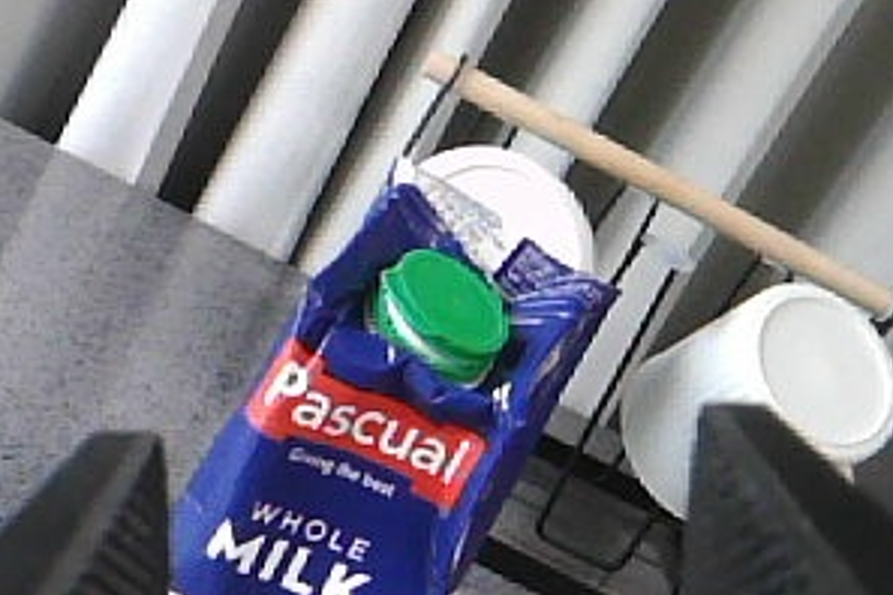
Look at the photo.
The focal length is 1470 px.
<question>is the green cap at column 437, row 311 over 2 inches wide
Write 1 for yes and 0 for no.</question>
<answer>0</answer>
